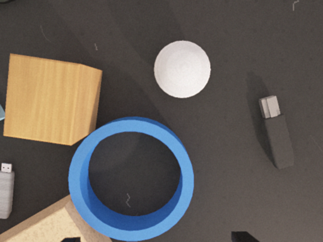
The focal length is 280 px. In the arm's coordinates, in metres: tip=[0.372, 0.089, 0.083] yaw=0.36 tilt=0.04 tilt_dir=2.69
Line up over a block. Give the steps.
Block: at (51, 99)
Spot straight below the gripper: (158, 173)
Error right in the image ~ -0.059 m
Error up in the image ~ 0.064 m
Image right, in the arm's axes = (cos(yaw), sin(yaw)) = (cos(0.36), sin(0.36)) = (0.936, 0.352)
Image up, in the arm's axes = (-sin(yaw), cos(yaw)) = (-0.352, 0.936)
Move = error right * image right + error up * image up = -0.059 * (0.936, 0.352) + 0.064 * (-0.352, 0.936) = (-0.078, 0.039) m
New position = tip + move = (0.372, 0.089) + (-0.078, 0.039) = (0.294, 0.128) m
Length of the move = sqrt((-0.078)**2 + 0.039**2) = 0.087 m
Lined up already (within 0.02 m)? 0.087 >= 0.02, so no
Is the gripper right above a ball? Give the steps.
Ball: at (181, 69)
Spot straight below the gripper: (158, 173)
Error right in the image ~ 0.018 m
Error up in the image ~ 0.082 m
Image right, in the arm's axes = (cos(yaw), sin(yaw)) = (cos(0.36), sin(0.36)) = (0.936, 0.352)
Image up, in the arm's axes = (-sin(yaw), cos(yaw)) = (-0.352, 0.936)
Move = error right * image right + error up * image up = 0.018 * (0.936, 0.352) + 0.082 * (-0.352, 0.936) = (-0.012, 0.083) m
New position = tip + move = (0.372, 0.089) + (-0.012, 0.083) = (0.360, 0.172) m
Length of the move = sqrt((-0.012)**2 + 0.083**2) = 0.084 m
Lined up (within 0.02 m)? 0.084 >= 0.02, so no
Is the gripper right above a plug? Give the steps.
Plug: at (6, 189)
Spot straight below the gripper: (158, 173)
Error right in the image ~ -0.121 m
Error up in the image ~ -0.009 m
Image right, in the arm's axes = (cos(yaw), sin(yaw)) = (cos(0.36), sin(0.36)) = (0.936, 0.352)
Image up, in the arm's axes = (-sin(yaw), cos(yaw)) = (-0.352, 0.936)
Move = error right * image right + error up * image up = -0.121 * (0.936, 0.352) + (-0.009) * (-0.352, 0.936) = (-0.110, -0.051) m
New position = tip + move = (0.372, 0.089) + (-0.110, -0.051) = (0.262, 0.038) m
Length of the move = sqrt((-0.110)**2 + (-0.051)**2) = 0.121 m
Lined up (within 0.02 m)? 0.121 >= 0.02, so no
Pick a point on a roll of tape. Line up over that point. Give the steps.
Roll of tape: at (114, 219)
Spot straight below the gripper: (158, 173)
Error right in the image ~ -0.035 m
Error up in the image ~ -0.033 m
Image right, in the arm's axes = (cos(yaw), sin(yaw)) = (cos(0.36), sin(0.36)) = (0.936, 0.352)
Image up, in the arm's axes = (-sin(yaw), cos(yaw)) = (-0.352, 0.936)
Move = error right * image right + error up * image up = -0.035 * (0.936, 0.352) + (-0.033) * (-0.352, 0.936) = (-0.021, -0.043) m
New position = tip + move = (0.372, 0.089) + (-0.021, -0.043) = (0.351, 0.046) m
Length of the move = sqrt((-0.021)**2 + (-0.043)**2) = 0.048 m
Lined up already (within 0.02 m)? 0.048 >= 0.02, so no
